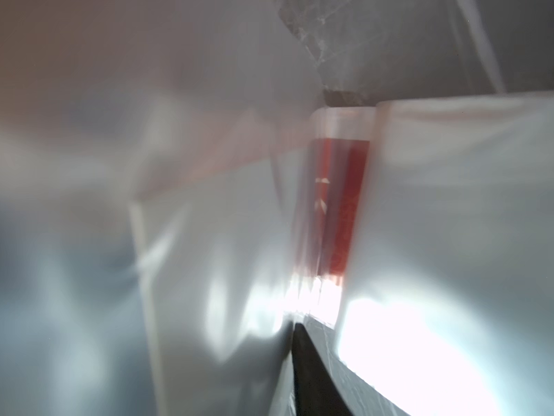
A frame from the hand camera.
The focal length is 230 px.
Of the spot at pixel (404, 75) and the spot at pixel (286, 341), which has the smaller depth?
The spot at pixel (286, 341).

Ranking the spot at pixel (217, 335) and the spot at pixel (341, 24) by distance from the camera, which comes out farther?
The spot at pixel (341, 24).

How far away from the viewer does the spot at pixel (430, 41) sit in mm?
132mm.

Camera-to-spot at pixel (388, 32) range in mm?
148mm.

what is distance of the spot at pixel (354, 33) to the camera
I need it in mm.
165mm.

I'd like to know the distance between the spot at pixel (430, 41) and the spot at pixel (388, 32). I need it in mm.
27mm.

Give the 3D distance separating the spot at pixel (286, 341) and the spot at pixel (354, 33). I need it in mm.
187mm.

